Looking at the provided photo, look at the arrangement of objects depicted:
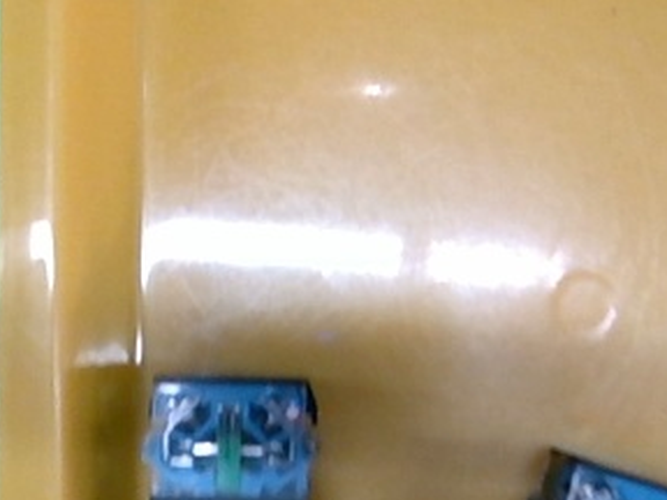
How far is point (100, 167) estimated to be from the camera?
20.5 cm

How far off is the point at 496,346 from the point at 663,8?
0.302 feet

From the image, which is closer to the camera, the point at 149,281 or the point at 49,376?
the point at 49,376

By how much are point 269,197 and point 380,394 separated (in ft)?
0.179

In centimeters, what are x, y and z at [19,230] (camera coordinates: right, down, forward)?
(-6.6, -0.4, 19.0)

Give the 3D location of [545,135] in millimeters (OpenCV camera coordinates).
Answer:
(51, -28, 218)

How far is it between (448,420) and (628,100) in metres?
0.089

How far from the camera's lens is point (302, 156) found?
0.717ft

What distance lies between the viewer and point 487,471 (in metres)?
0.214

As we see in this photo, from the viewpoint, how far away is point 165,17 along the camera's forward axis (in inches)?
8.69

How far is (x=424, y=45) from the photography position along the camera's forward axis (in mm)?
220

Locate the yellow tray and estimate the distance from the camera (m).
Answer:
(573, 38), 0.220 m

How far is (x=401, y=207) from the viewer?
218 mm

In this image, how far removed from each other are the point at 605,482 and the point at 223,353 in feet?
0.304

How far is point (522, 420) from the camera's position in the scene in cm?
21.5

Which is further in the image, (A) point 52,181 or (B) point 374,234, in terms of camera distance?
(B) point 374,234

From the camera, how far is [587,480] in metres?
0.191
